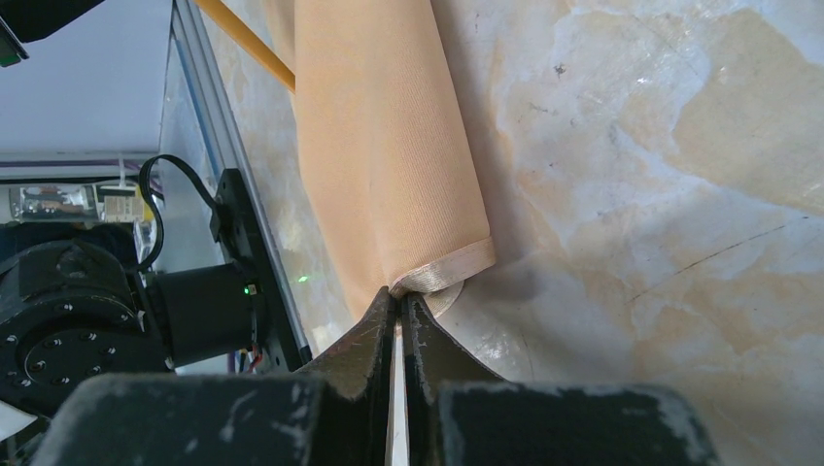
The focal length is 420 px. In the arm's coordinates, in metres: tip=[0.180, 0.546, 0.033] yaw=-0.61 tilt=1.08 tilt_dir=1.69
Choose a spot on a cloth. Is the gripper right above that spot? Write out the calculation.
Cloth: at (387, 169)
Spot straight below the gripper: (431, 287)
Offset right in the image ≈ 0.008 m, after correcting for the viewing angle (in raw pixels, the point is left of the landing spot)
Offset up in the image ≈ 0.043 m
Image right, in the arm's axes = (cos(yaw), sin(yaw)) = (cos(-0.61), sin(-0.61)) = (0.820, -0.573)
Image up, in the arm's axes = (-sin(yaw), cos(yaw)) = (0.573, 0.820)
Move = offset right × image right + offset up × image up = 0.008 × (0.820, -0.573) + 0.043 × (0.573, 0.820) = (0.031, 0.031) m
Target = tip + move = (0.180, 0.546) + (0.031, 0.031) = (0.211, 0.577) m
Length of the move = √(0.031² + 0.031²) = 0.044 m
Lined up (within 0.02 m)? 0.044 ≥ 0.02, so no
